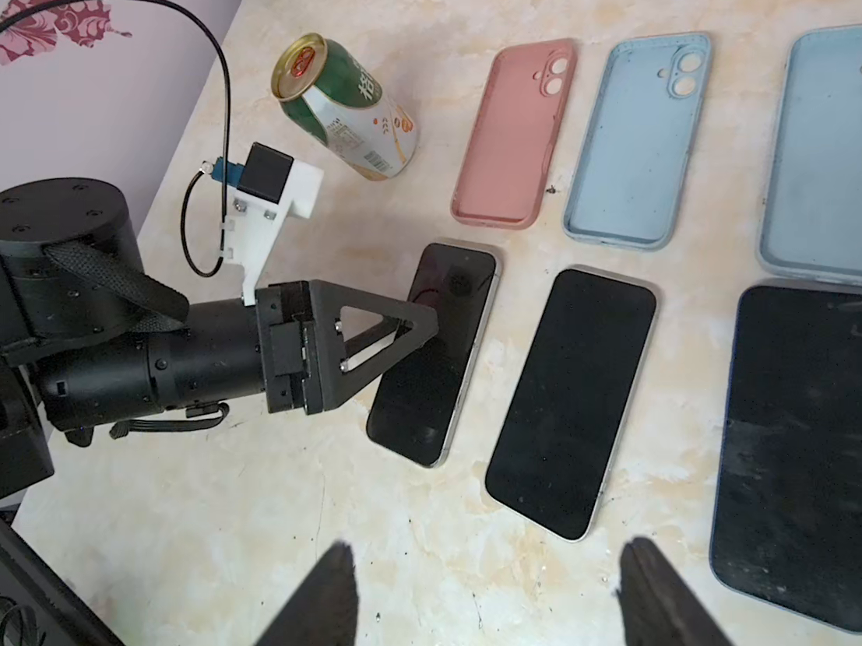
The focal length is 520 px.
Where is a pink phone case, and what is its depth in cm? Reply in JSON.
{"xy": [504, 168], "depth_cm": 41.5}
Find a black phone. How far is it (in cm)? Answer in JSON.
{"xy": [422, 388], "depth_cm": 37.9}
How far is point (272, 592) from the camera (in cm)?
38.9
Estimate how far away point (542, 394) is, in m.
0.33
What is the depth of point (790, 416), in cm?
26.7
